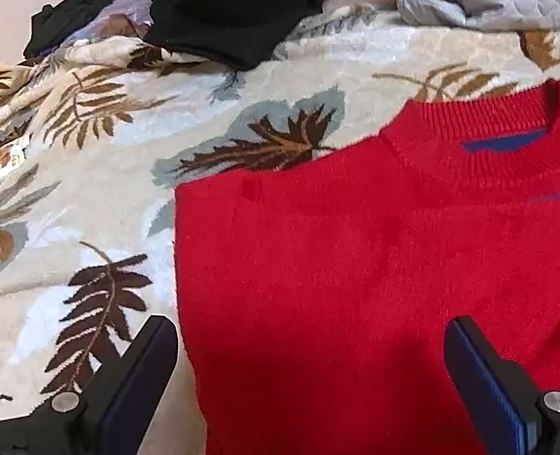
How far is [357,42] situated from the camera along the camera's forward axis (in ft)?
1.074

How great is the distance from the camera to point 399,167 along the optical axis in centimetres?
21.3

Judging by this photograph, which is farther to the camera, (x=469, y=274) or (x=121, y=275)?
(x=121, y=275)

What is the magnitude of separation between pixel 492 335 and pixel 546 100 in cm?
18.5

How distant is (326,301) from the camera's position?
0.164 metres

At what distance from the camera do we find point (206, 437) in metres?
0.149

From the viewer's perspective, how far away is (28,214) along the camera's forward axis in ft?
0.966

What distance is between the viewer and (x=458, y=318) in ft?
0.335

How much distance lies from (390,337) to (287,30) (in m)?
0.339

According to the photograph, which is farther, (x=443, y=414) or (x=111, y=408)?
(x=443, y=414)

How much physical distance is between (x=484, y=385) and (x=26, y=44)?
43.22 inches

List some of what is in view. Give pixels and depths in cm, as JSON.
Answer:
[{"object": "leaf-print blanket", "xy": [6, 223], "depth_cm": 29.5}]

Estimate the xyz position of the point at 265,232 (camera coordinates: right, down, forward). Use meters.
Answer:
(-0.007, 0.002, 0.187)

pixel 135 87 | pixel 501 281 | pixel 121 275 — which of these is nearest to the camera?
pixel 501 281

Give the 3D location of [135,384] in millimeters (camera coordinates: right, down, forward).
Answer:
(-35, 37, 85)

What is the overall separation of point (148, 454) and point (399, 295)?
129 mm

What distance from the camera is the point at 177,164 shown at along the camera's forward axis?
0.281 m

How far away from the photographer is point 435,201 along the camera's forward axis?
192 millimetres
